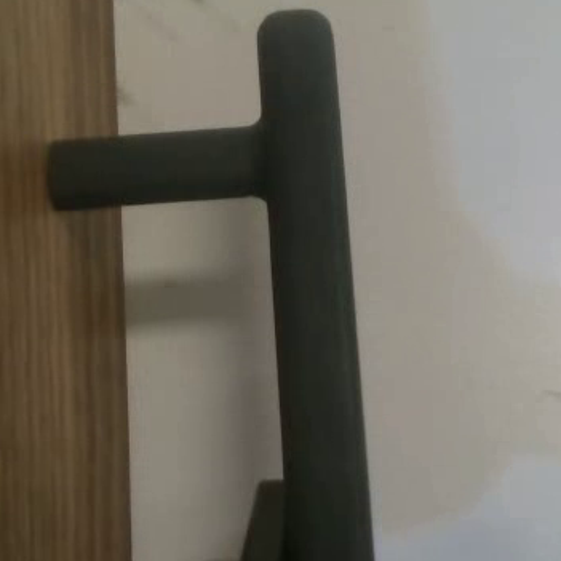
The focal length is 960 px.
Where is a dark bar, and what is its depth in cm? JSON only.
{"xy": [211, 163], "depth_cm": 17.4}
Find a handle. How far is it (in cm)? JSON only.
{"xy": [318, 401], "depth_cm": 15.8}
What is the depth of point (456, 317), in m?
0.24
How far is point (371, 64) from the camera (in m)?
0.26
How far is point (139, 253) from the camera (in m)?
0.25
